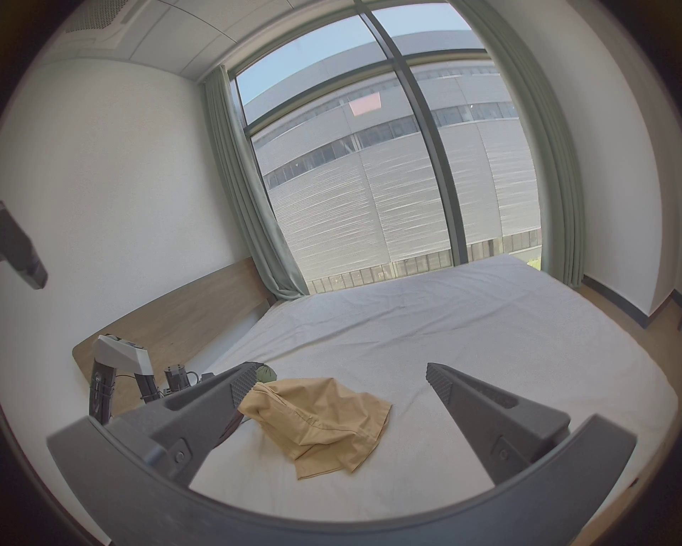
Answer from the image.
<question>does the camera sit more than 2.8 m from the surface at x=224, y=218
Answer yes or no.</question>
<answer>no</answer>
